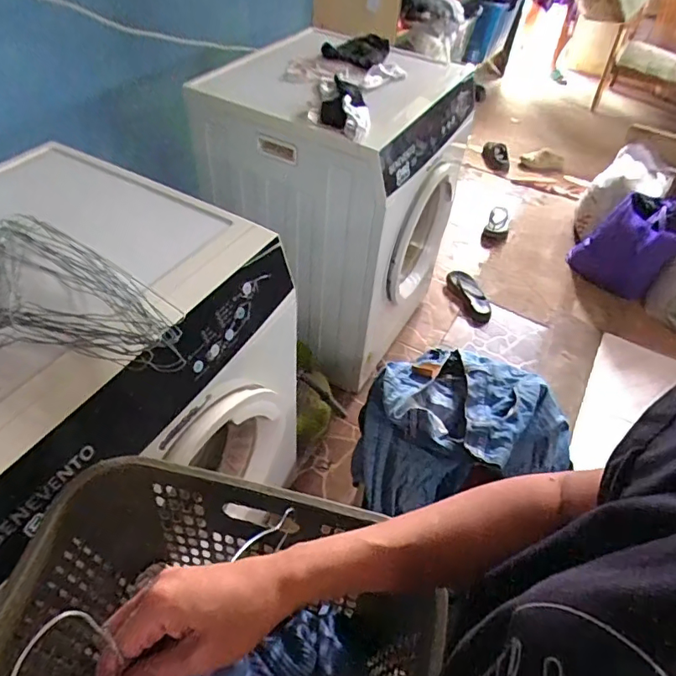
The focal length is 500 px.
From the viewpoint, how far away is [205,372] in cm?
73.5

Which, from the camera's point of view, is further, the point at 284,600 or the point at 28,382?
the point at 28,382

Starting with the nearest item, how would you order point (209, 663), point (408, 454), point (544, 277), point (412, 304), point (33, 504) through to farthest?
point (209, 663)
point (33, 504)
point (408, 454)
point (412, 304)
point (544, 277)

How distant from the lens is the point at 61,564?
0.56 m

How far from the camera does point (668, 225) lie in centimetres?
183.4

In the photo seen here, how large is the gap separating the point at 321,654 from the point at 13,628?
342 millimetres

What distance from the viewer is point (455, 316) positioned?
1883mm

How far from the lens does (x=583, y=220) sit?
6.983 feet

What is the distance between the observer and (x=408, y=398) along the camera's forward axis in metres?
1.07

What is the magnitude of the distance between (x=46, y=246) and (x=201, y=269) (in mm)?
228

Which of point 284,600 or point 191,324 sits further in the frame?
point 191,324

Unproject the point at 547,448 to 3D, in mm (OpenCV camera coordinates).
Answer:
(431, 227, 1037)

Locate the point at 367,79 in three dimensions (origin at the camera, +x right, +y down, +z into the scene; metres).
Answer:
(0.083, -0.722, 1.403)

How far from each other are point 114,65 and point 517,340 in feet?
5.33

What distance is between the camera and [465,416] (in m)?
1.06

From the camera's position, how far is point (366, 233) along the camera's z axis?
1.31 meters

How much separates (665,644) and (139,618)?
26.2 cm

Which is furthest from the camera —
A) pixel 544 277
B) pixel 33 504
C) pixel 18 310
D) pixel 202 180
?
pixel 544 277

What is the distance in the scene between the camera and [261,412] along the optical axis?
0.91 m

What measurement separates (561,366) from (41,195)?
1.59 metres

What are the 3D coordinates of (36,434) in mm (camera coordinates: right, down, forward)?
(-346, 110, 576)

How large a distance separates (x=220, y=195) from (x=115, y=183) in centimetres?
58.2

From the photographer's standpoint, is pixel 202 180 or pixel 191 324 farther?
pixel 202 180
